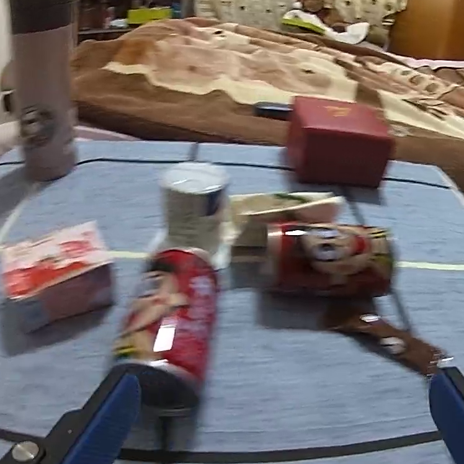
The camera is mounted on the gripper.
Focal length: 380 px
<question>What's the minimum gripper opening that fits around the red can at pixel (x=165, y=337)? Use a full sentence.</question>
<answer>From the image, the width of the red can at pixel (x=165, y=337) is estimated at 4.3 centimetres.</answer>
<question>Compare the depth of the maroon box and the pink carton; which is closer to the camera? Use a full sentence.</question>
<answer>Depth-wise, of the maroon box and the pink carton, the nearer is the pink carton.</answer>
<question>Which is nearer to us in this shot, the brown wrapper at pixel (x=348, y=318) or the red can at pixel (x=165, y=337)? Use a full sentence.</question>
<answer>Looking at the brown wrapper at pixel (x=348, y=318) and the red can at pixel (x=165, y=337), the camera sits closer to the red can.</answer>
